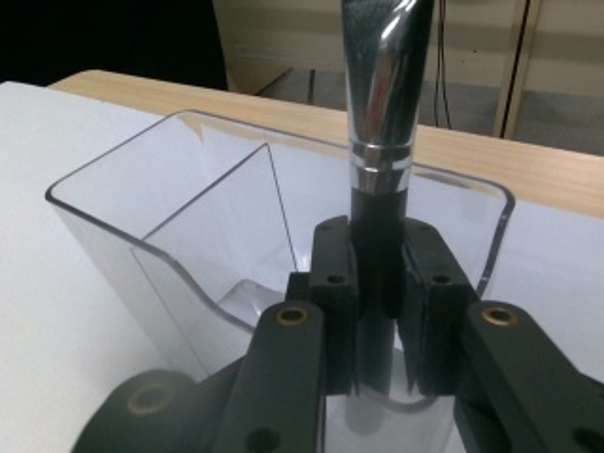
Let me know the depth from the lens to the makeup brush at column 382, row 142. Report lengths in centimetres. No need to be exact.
Looks like 7 cm.
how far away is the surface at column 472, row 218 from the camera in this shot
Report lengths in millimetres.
111 mm, roughly.
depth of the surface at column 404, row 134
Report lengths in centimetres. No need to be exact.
About 7 cm from the camera.
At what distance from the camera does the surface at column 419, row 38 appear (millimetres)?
65 mm.
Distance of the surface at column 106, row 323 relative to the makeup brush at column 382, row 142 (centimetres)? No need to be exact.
~20 cm
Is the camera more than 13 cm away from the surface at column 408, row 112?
No.
